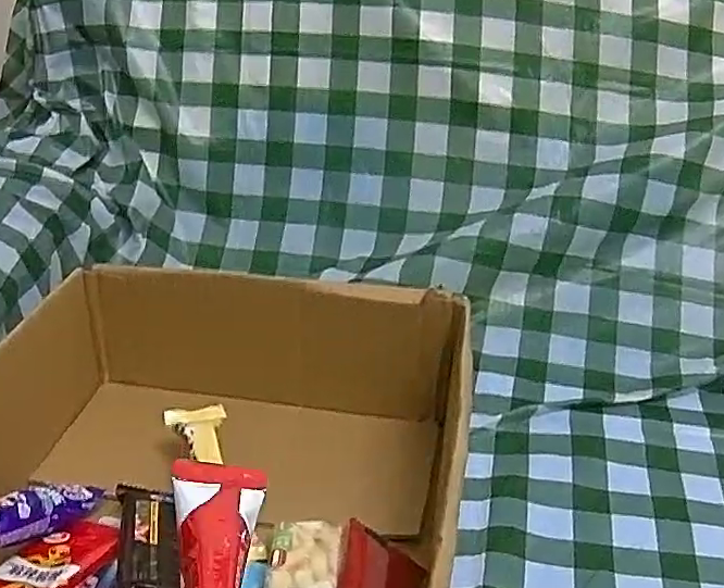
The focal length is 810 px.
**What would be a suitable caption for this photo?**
Brightly wrapped packages in an open box against a checkered cloth.

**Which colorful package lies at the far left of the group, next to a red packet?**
A shiny purple package lies there, just above the red packet.

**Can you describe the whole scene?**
An open brown cardboard box holds a group of colorful packages, including red, purple, black and pale yellow ones. Behind and beside it is a wrinkled green and white checkered covering. Much of the box's floor is still bare toward the back.

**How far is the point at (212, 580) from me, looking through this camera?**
141mm

